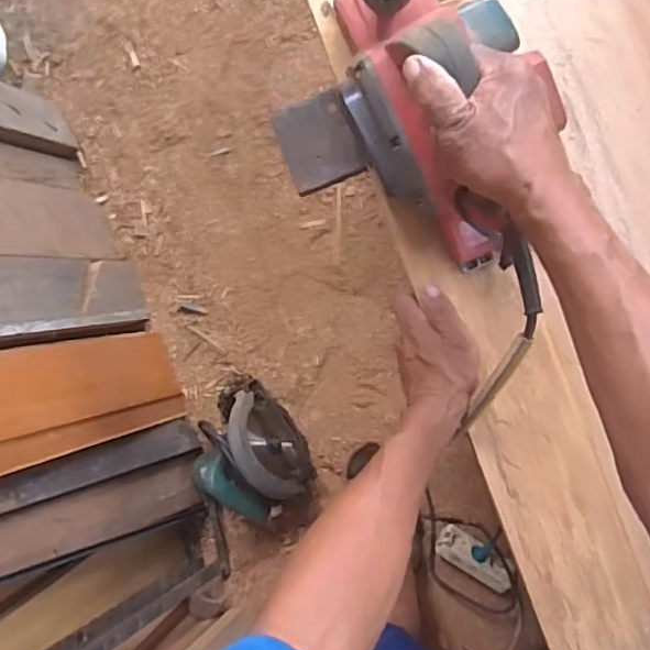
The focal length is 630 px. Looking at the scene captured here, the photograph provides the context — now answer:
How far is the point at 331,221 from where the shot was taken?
52.00 inches

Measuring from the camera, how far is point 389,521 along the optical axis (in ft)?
1.542

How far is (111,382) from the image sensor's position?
114.7 centimetres

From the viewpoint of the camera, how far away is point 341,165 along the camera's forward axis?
0.627 m

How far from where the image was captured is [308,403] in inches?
52.32

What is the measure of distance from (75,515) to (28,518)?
0.090 m

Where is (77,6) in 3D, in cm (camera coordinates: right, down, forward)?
(-54.1, -69.5, 135.9)

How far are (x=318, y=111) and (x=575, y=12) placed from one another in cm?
24.6

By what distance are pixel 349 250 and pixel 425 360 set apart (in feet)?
2.569

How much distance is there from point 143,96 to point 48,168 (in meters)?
0.252

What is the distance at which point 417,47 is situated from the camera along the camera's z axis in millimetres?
440

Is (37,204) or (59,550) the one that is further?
(37,204)

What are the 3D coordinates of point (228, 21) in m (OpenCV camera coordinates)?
(-0.208, -0.647, 1.343)

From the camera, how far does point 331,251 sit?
1.331 meters

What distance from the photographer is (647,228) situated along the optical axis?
57.8 centimetres

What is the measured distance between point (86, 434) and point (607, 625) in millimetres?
806

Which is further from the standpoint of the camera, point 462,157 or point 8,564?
point 8,564

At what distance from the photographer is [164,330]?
131.9 cm

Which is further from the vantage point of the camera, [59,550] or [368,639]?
[59,550]

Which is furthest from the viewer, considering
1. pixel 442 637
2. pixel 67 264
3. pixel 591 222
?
pixel 442 637

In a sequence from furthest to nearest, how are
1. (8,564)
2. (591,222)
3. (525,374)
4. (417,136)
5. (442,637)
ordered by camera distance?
(442,637), (8,564), (525,374), (417,136), (591,222)

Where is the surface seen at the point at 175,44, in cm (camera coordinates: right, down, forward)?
(-32.6, -60.7, 135.8)

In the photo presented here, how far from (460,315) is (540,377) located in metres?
0.094
